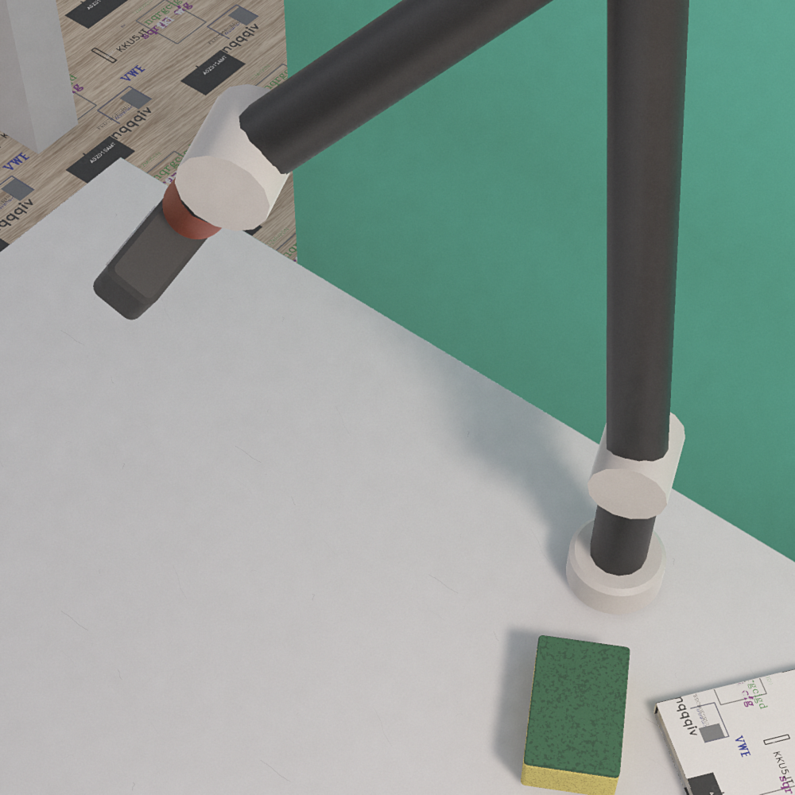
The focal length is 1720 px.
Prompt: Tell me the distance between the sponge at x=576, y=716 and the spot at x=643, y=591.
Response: A straight line from the sponge at x=576, y=716 to the spot at x=643, y=591 would be 13 cm long.

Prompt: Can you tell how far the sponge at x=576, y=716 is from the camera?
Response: The sponge at x=576, y=716 lies at roughly 125 cm from the camera.

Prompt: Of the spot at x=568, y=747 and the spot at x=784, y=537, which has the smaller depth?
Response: Of the spot at x=568, y=747 and the spot at x=784, y=537, the shallower in depth is the spot at x=568, y=747.

